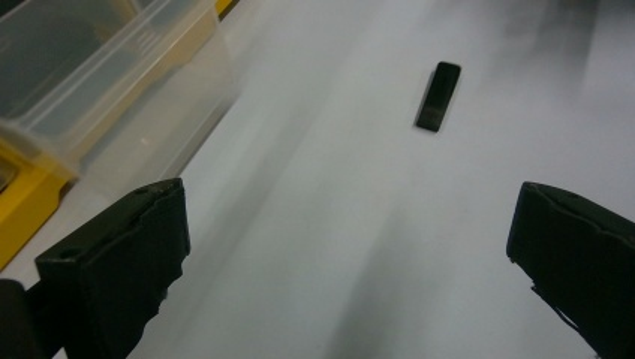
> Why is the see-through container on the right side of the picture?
The see-through container is actually on the left side, toward the top corner.
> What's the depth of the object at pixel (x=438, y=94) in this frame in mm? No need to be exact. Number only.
232
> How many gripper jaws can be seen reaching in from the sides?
Two jaws.
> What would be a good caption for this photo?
A robot gripper's dark jaws hover over a pale surface with a small black block and a clear plastic container on it.
